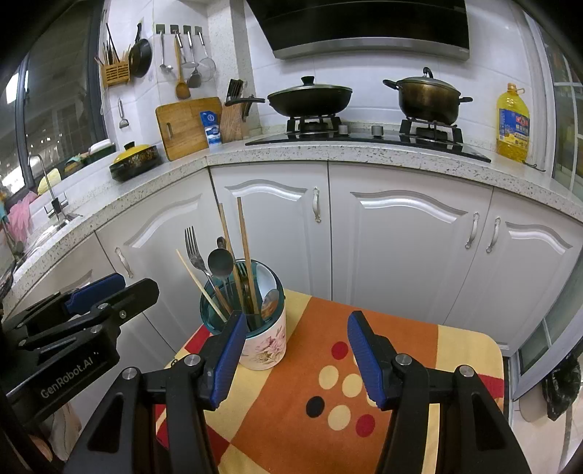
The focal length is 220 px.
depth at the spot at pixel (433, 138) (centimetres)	55.5
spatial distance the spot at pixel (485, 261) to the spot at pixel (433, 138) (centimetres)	42.2
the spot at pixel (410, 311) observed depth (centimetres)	69.6
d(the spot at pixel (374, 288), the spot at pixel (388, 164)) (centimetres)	41.1
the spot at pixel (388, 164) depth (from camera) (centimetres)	47.3
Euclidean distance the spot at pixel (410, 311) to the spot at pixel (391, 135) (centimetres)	60.8
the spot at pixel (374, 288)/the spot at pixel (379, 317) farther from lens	spot at pixel (374, 288)
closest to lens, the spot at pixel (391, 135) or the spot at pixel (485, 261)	spot at pixel (485, 261)
